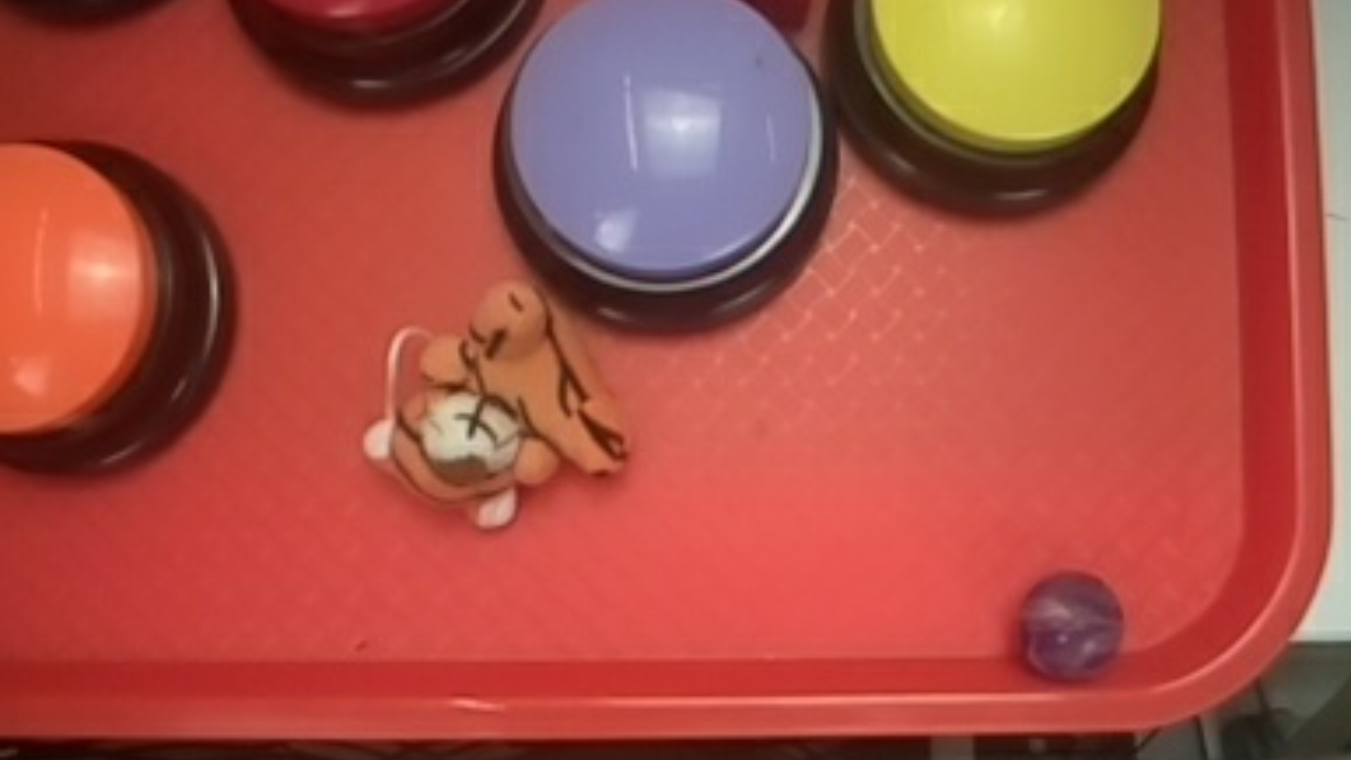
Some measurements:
The range from the camera to the orange button is 0.26 meters.
The range from the camera to the ball is 0.28 meters.
The range from the camera to the tiger is 0.27 meters.
